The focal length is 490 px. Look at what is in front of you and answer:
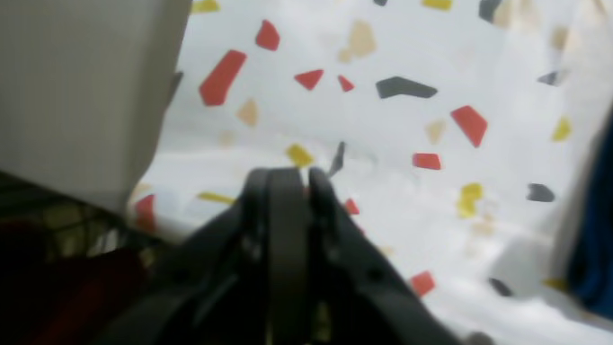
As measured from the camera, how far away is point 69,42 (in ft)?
0.635

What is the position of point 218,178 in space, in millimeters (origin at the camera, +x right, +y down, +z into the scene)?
(-32, 2, 174)

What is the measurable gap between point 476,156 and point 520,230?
0.030 m

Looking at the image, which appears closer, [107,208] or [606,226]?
[606,226]

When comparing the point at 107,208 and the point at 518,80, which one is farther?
the point at 107,208

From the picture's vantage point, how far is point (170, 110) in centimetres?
17.4

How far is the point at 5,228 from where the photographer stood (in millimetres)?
633

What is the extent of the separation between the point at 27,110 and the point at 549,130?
198 mm

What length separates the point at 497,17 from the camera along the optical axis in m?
0.169

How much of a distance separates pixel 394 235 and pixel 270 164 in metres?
0.050

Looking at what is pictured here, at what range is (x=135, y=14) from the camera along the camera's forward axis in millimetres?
189

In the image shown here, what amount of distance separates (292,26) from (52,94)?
0.102 m

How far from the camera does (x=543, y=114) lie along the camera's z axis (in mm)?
169

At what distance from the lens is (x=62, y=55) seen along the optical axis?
0.194 m

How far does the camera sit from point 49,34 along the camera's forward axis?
0.638 feet

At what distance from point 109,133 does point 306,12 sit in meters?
0.090

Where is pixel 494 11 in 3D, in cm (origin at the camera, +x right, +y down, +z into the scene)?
(6.1, -5.2, 16.9)

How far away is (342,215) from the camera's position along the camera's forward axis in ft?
0.343

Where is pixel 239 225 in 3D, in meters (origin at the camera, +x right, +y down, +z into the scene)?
(-0.014, 0.011, 0.100)

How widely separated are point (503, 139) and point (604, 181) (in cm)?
3.4

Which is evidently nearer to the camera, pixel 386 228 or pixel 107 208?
pixel 386 228
